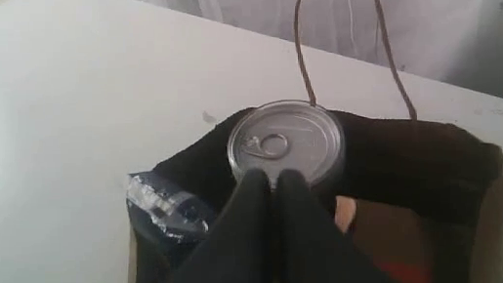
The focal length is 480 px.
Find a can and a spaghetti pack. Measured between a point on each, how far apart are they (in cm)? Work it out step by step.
Can: pixel (286, 141), depth ~ 30.7 cm
Spaghetti pack: pixel (162, 203), depth ~ 29.3 cm
Offset across the image ~ 8.4 cm
Depth offset = 30.7 - 29.3 = 1.4 cm
Total distance = sqrt(offset across the image**2 + depth offset**2) = sqrt(8.4**2 + 1.4**2) = 8.5 cm
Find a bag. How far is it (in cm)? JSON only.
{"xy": [488, 236], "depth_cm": 26.4}
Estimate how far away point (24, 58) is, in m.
0.919
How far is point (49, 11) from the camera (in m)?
1.043
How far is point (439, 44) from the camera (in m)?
0.783
